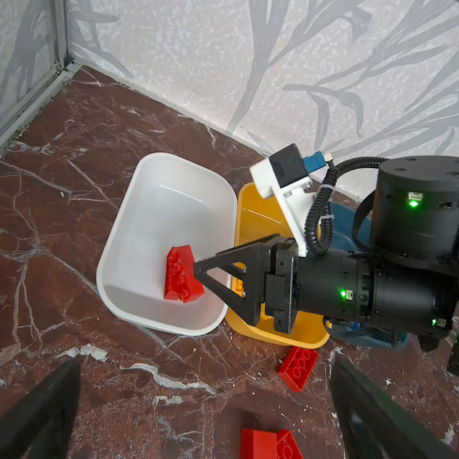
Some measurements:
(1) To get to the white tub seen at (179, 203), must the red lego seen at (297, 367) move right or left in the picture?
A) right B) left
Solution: B
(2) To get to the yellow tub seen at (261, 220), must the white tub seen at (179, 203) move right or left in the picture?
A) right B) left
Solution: A
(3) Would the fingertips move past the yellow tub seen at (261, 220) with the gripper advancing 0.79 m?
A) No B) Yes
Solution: B
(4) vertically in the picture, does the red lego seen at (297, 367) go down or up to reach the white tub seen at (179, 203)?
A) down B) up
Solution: B
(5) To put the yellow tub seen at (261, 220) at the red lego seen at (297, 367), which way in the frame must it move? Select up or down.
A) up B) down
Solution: B
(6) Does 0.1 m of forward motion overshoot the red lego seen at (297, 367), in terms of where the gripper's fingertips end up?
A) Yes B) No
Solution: B
